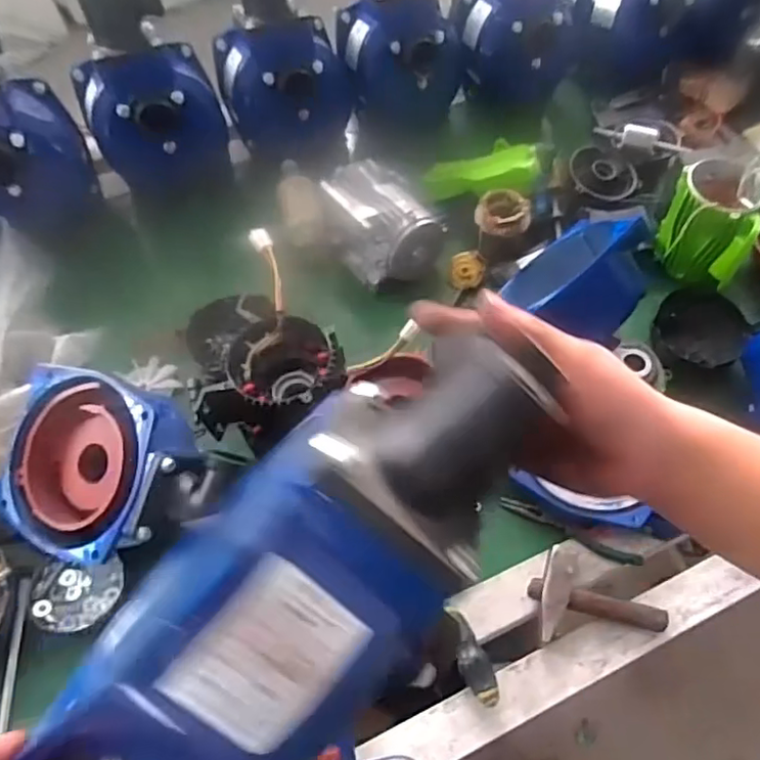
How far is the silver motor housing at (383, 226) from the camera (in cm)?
99.4
